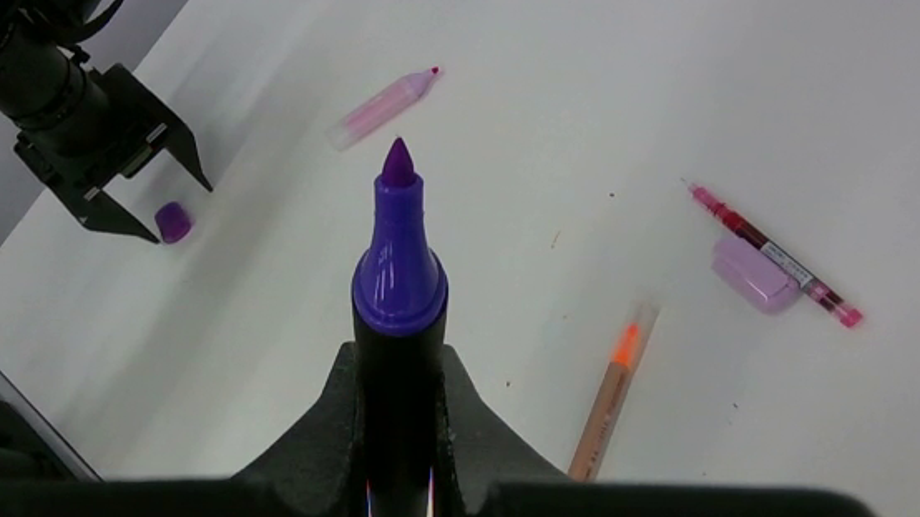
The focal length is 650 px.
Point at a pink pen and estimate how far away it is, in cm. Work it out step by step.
Location: (406, 90)
Edges: (330, 143), (439, 68)
Size in pixels = sqrt((439 - 330)**2 + (143 - 68)**2) = 132 px
Physical size ~ 10.5 cm
Depth = focal length * physical size / size in pixels = 650 * 10.5 / 132 = 51.7 cm
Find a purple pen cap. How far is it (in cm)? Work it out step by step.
Location: (756, 278)
Edges: (716, 246), (789, 304)
Size in pixels = sqrt((789 - 716)**2 + (304 - 246)**2) = 93 px
Physical size ~ 4.7 cm
Depth = focal length * physical size / size in pixels = 650 * 4.7 / 93 = 32.8 cm
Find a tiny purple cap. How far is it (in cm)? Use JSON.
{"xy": [173, 220], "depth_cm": 55.3}
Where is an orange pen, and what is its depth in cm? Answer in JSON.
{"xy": [626, 353], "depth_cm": 36.1}
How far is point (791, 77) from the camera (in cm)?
39.8
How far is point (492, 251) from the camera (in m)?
0.429
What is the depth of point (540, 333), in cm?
39.2
